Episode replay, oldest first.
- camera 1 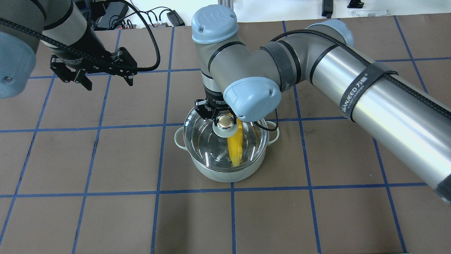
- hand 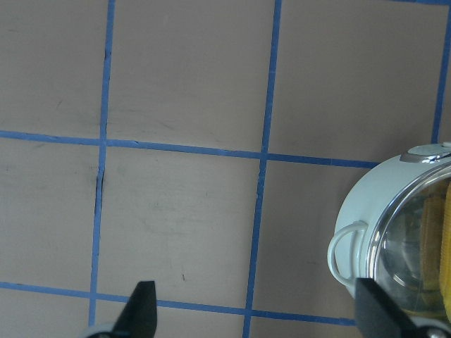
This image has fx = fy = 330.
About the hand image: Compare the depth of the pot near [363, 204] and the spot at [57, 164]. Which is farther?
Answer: The spot at [57, 164]
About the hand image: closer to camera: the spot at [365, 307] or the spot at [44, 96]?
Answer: The spot at [365, 307]
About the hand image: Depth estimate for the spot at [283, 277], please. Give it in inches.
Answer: 19.3 in
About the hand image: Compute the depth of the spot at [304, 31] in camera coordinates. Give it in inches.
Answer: 18.2 in
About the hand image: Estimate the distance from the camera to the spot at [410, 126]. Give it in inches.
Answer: 18.3 in
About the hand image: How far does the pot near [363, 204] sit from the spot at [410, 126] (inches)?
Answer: 6.4 in
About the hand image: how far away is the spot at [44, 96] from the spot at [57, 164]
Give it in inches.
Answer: 4.1 in
